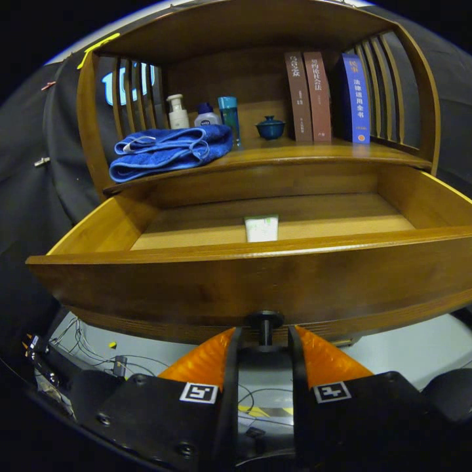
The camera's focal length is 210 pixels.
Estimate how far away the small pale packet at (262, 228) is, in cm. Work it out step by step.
Actual size ≈ 4.7 cm
Edge pixels: (245, 230), (277, 227)
Size in the image = √((277 - 245)² + (230 - 227)²) = 32 px
Depth = focal length × actual size / size in the image = 210 × 4.7 / 32 = 30.8 cm
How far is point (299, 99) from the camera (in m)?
0.336
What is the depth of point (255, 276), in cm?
11.8
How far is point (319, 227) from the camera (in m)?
0.310
